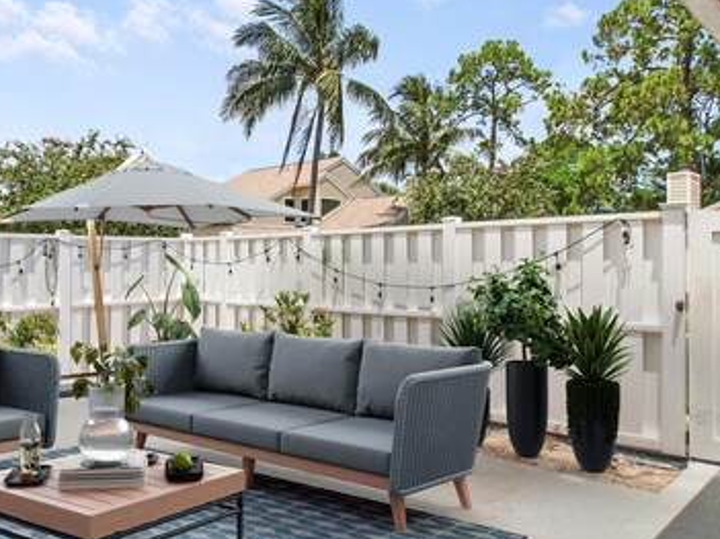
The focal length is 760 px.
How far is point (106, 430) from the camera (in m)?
3.299
